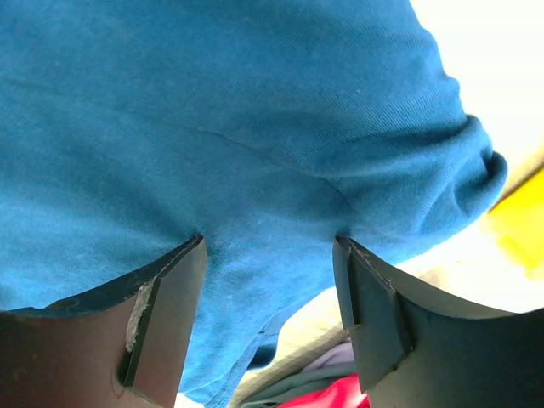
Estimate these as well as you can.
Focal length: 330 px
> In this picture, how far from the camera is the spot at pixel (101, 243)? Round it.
5 in.
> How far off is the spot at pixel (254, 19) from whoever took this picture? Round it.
4 in.
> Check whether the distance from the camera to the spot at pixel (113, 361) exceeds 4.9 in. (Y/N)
N.
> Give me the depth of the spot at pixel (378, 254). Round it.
6 in.
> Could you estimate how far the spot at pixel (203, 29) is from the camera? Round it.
4 in.
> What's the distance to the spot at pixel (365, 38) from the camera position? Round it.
4 in.
